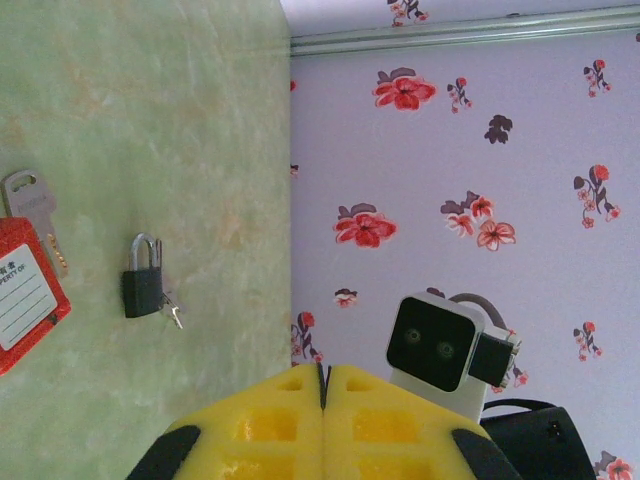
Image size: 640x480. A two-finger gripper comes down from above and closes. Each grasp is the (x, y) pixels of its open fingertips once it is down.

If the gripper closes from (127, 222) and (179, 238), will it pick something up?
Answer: No

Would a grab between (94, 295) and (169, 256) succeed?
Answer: Yes

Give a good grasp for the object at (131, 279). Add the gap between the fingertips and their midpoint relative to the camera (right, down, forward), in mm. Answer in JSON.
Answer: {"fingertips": [[136, 336], [138, 214]], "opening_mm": 77, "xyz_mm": [-115, 22, 246]}

